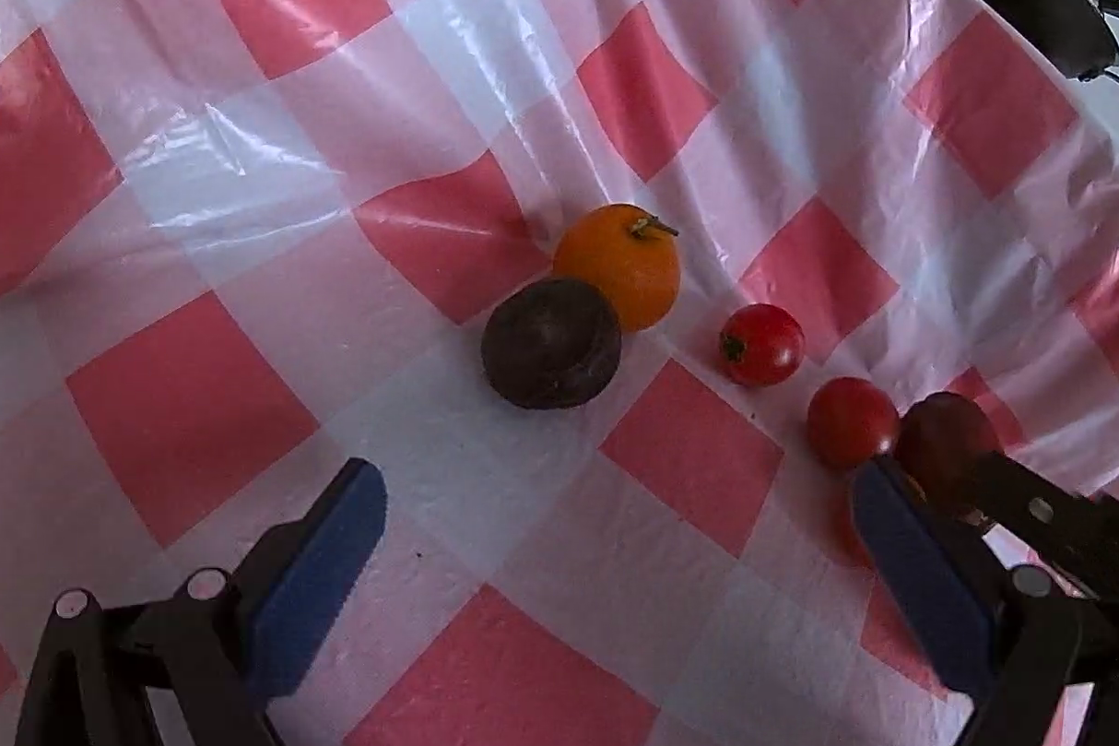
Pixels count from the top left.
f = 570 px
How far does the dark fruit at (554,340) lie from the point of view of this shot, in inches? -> 6.2 in
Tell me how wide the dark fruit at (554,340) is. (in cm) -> 4.0 cm
